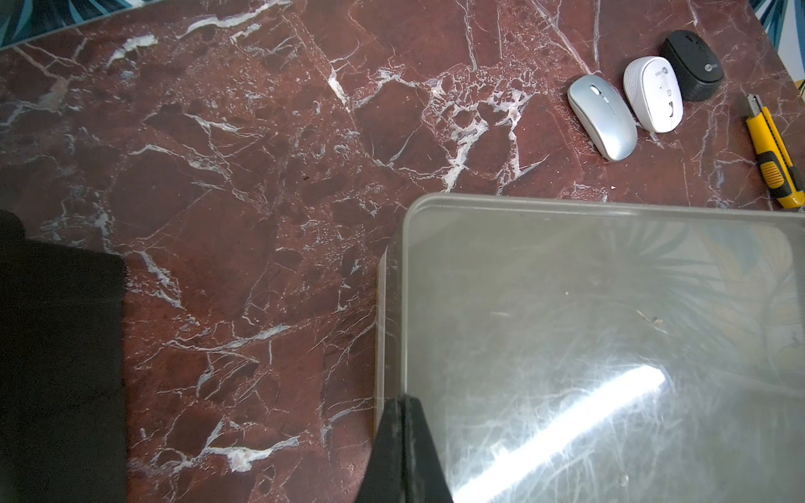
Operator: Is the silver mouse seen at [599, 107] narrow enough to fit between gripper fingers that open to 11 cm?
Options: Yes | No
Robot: Yes
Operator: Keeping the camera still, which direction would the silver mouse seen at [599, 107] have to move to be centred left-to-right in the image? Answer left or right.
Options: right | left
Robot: left
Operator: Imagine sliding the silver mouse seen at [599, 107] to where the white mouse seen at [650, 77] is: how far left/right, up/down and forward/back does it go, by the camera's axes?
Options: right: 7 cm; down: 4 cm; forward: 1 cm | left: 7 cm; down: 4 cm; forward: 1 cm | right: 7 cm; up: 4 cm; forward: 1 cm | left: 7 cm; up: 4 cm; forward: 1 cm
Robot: right: 7 cm; up: 4 cm; forward: 1 cm
